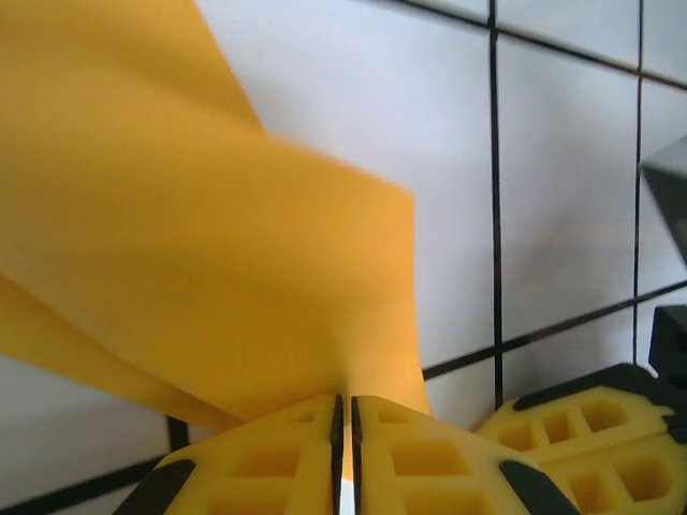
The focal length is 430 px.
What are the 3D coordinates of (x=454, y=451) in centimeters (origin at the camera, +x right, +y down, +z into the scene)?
(1.9, 3.1, 6.9)

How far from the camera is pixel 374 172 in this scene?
10.6 cm

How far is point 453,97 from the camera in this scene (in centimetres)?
12.0

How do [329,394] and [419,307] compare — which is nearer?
[329,394]

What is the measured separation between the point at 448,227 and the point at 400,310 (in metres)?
0.034

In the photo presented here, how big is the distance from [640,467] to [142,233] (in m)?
0.120

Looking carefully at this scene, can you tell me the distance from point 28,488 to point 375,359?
6.7 centimetres

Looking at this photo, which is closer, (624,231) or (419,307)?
(419,307)

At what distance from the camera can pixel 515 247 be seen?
140 millimetres

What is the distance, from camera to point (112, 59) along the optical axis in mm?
70

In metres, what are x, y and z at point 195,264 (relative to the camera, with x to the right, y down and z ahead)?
(-0.023, 0.001, 0.068)

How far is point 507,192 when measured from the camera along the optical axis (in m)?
0.136

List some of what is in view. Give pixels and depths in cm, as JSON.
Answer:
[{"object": "paper", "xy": [215, 237], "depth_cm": 6.8}]

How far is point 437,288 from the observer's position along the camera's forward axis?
0.121 m

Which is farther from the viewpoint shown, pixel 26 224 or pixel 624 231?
pixel 624 231

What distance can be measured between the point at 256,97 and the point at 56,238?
4.7 cm

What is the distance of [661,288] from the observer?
0.208 m

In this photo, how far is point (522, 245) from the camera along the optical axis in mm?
142
